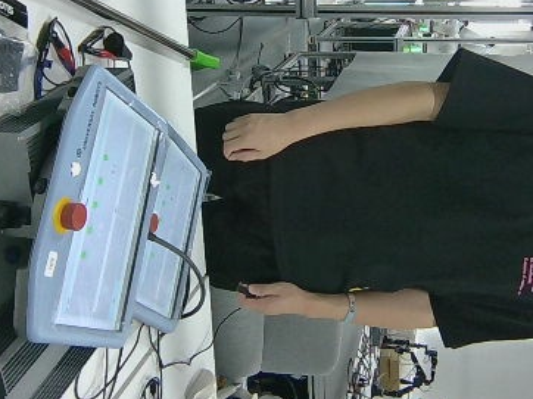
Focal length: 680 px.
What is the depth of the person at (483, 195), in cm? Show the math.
Real size ~ 52.4 cm
Edge pixels: (469, 55), (499, 340)
Apparent size = sqrt((499 - 469)**2 + (340 - 55)**2) = 287 px
Distance = focal length * real size / apparent size = 680 * 52.4 / 287 = 124.2 cm
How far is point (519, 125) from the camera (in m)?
1.164
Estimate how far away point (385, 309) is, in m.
1.276
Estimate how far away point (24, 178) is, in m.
0.727
